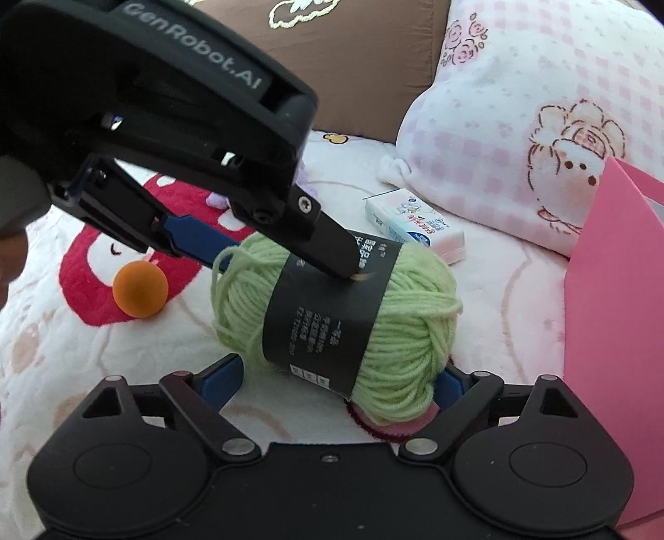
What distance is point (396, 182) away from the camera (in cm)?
28.3

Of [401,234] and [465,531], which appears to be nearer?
[465,531]

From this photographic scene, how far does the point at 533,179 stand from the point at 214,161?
0.829 ft

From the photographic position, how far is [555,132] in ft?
0.625

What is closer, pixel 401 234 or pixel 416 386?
pixel 416 386

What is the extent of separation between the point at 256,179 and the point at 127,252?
0.240 m

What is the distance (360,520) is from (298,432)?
0.101m

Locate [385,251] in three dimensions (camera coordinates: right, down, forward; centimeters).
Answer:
(2.1, -1.3, 11.3)

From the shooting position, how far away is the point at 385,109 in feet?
1.148

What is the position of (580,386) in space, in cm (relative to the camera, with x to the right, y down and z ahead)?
(12.7, 5.0, 11.1)

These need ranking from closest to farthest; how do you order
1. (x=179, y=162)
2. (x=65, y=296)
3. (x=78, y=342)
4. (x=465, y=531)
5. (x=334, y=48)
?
1. (x=465, y=531)
2. (x=179, y=162)
3. (x=78, y=342)
4. (x=65, y=296)
5. (x=334, y=48)

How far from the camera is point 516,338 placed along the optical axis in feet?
0.535

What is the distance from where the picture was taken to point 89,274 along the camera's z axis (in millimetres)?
220

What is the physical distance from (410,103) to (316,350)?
13.93 inches

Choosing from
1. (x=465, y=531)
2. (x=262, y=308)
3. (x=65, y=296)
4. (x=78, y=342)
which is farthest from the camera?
(x=65, y=296)

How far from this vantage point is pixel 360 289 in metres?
0.106

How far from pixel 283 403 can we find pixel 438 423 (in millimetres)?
99

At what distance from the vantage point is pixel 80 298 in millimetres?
198

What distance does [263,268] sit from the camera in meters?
0.129

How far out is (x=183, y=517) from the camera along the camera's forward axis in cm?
3.7

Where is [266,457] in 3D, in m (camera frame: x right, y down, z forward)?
(-0.012, 0.034, 0.054)

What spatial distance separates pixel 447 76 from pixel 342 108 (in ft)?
0.525

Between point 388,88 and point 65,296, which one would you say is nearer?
point 65,296
